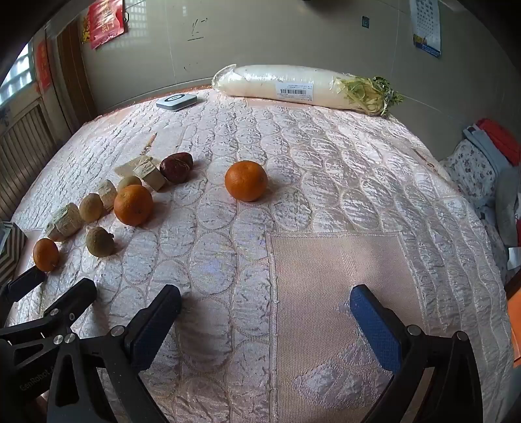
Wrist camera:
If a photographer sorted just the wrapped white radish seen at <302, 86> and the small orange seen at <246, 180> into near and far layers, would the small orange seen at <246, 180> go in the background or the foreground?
the foreground
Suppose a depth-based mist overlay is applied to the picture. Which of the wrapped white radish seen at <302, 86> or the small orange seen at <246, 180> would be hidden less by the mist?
the small orange
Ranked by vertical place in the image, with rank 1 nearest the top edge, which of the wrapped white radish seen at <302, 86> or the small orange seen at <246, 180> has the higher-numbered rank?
the small orange
